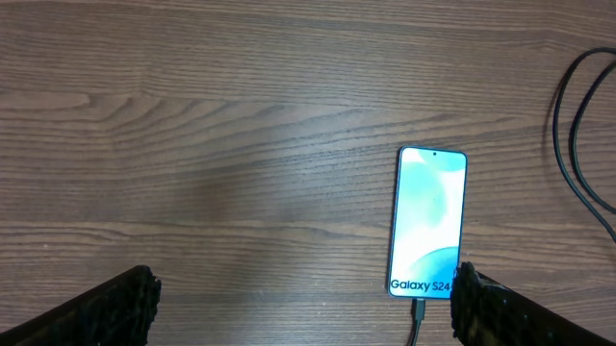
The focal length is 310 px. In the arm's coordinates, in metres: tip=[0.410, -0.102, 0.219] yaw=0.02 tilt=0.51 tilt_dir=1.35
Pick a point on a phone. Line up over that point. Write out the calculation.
Phone: at (428, 205)
Spot straight below the gripper: (279, 213)
Gap right in the picture ~ 0.157 m
Gap up in the picture ~ 0.010 m
Picture right, in the arm's axes = (cos(yaw), sin(yaw)) = (cos(0.02), sin(0.02)) = (1.000, 0.020)
Picture up, in the arm's axes = (-sin(yaw), cos(yaw)) = (-0.020, 1.000)
Move = gap right * picture right + gap up * picture up = 0.157 * (1.000, 0.020) + 0.010 * (-0.020, 1.000) = (0.157, 0.013) m
Goal = tip + move = (0.410, -0.102) + (0.157, 0.013) = (0.567, -0.089) m
Distance to move = sqrt(0.157**2 + 0.013**2) = 0.158 m
Lined up before moving (within 0.02 m)? 0.158 >= 0.02, so no
